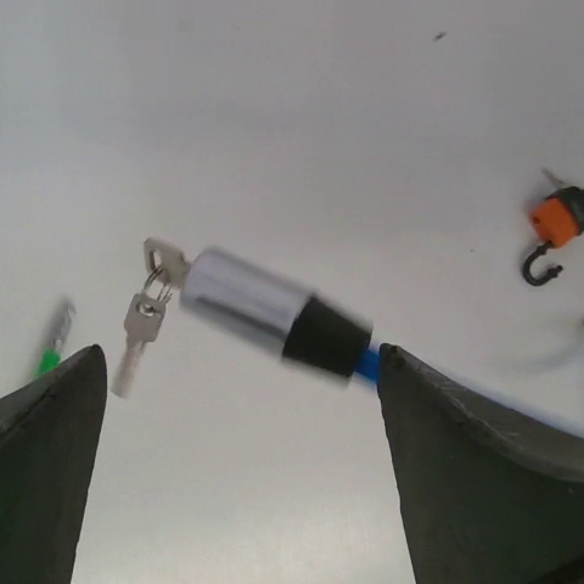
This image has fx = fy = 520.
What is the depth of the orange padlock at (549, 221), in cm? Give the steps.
True span ≈ 5.0 cm
Endpoints: (529, 215), (582, 232)
Span in pixels = sqrt((582 - 529)^2 + (232 - 215)^2) = 56 px
Depth = focal length * true span / span in pixels = 520 * 5.0 / 56 = 46.4 cm
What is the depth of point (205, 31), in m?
0.438
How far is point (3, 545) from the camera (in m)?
0.085
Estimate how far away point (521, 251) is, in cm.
49.6
